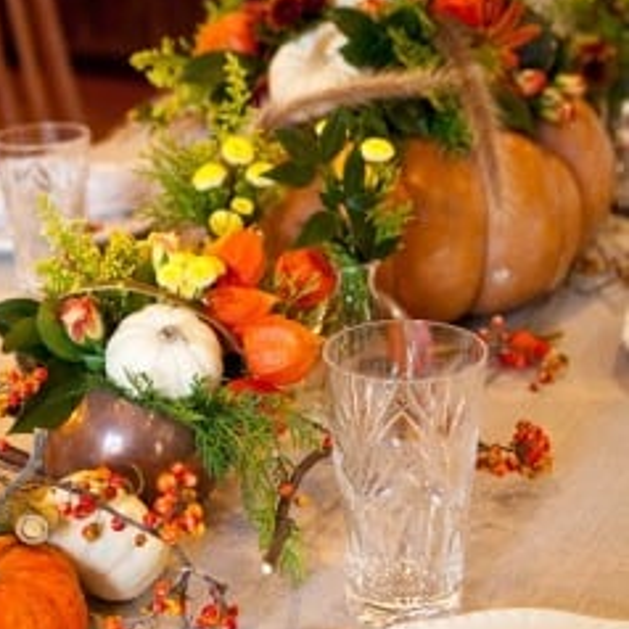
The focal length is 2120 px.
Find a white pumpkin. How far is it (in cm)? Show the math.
Location: (109, 548)
Edges: (48, 498), (151, 582)
Apparent span = √((151 - 48)² + (582 - 498)²) = 133 px
Real span ≈ 6.9 cm
Depth = focal length × real span / apparent span = 2120 × 6.9 / 133 = 110.0 cm
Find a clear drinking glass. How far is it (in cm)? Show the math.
Location: (405, 461)
Edges: (403, 619), (405, 321)
Apparent span = √((405 - 403)² + (619 - 321)²) = 298 px
Real span ≈ 15.7 cm
Depth = focal length × real span / apparent span = 2120 × 15.7 / 298 = 111.7 cm
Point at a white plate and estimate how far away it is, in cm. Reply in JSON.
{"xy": [1, 236], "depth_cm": 162.5}
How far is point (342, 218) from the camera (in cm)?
128.3
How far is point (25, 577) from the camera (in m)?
1.050
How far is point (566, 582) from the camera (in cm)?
113.3
